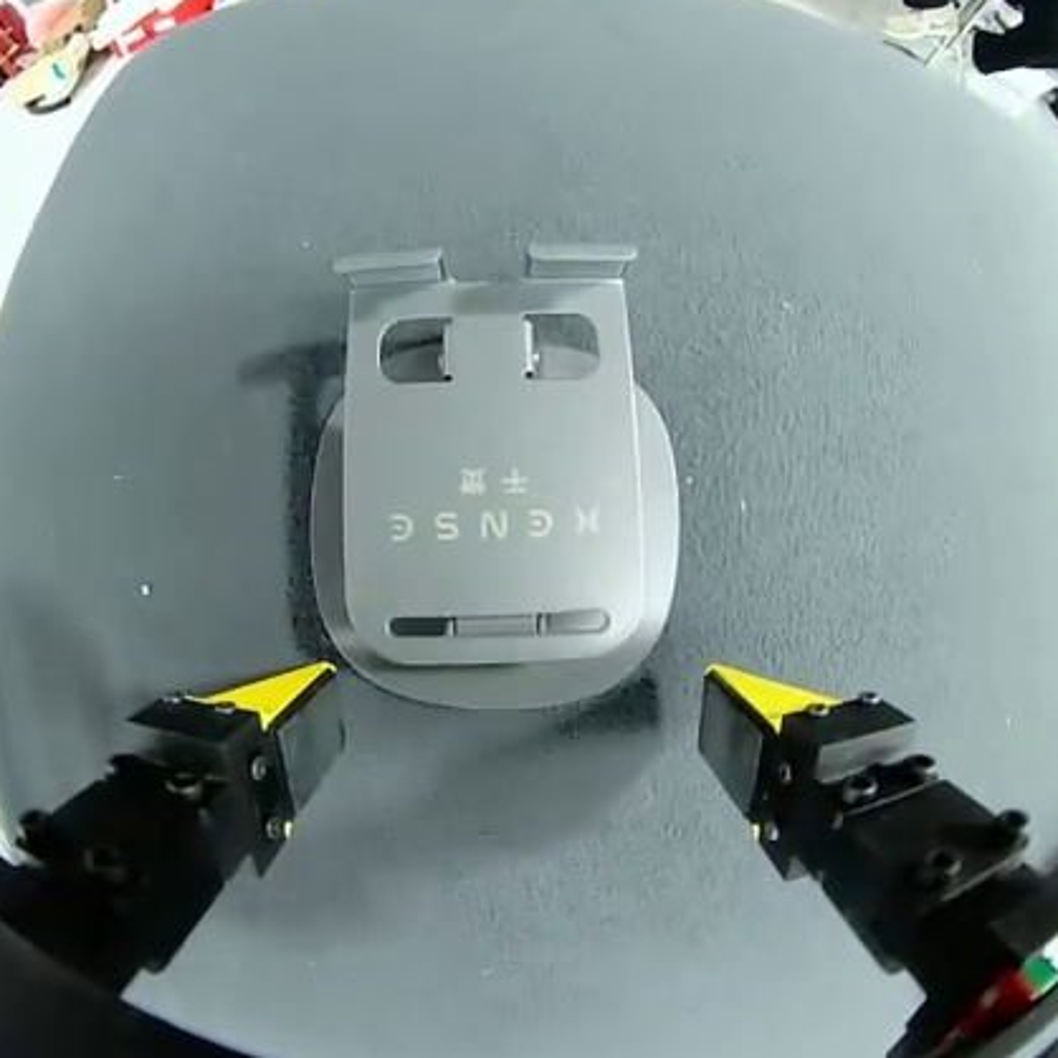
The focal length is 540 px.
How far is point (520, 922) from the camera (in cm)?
10.8
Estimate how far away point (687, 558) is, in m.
0.119
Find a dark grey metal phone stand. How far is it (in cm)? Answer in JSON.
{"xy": [494, 494], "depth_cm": 10.2}
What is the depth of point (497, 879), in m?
0.110
